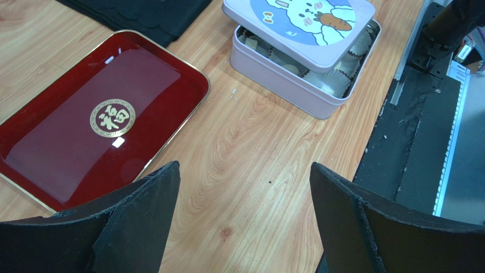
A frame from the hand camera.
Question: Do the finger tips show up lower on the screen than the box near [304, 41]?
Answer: Yes.

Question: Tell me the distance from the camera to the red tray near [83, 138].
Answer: 305 mm.

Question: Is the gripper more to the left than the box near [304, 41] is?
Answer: Yes.

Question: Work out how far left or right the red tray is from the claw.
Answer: 203 mm left.

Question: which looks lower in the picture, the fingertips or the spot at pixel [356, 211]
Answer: The spot at pixel [356, 211].

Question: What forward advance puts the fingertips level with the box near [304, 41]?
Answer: 238 mm.

